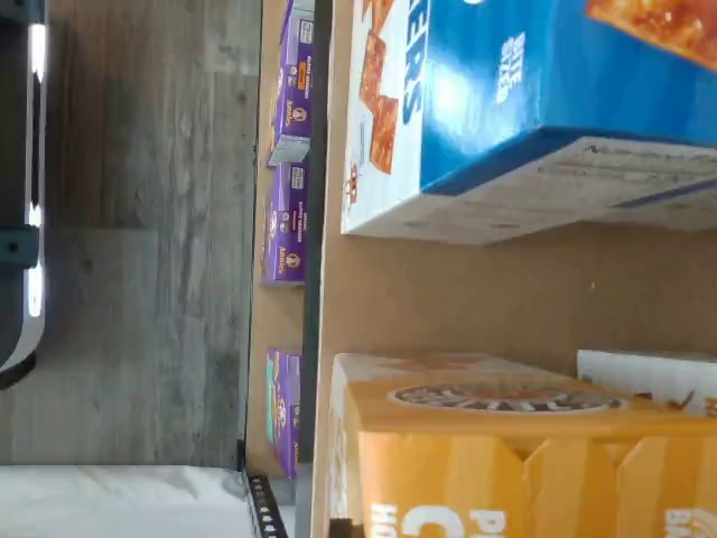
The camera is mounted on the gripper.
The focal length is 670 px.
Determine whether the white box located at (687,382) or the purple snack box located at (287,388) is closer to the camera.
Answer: The white box
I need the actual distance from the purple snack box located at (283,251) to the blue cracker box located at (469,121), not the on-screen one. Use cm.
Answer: Approximately 62.8 cm
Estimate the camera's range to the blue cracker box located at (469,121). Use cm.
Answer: Approximately 16.7 cm
